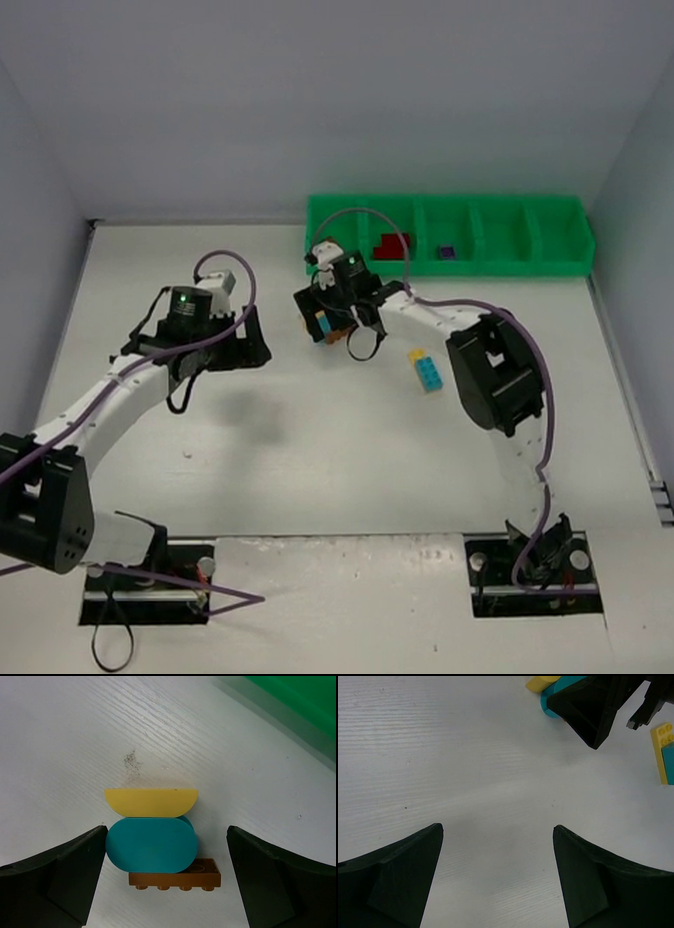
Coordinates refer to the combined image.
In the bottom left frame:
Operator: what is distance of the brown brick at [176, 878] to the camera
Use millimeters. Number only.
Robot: 140
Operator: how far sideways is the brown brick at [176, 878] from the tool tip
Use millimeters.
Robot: right by 7
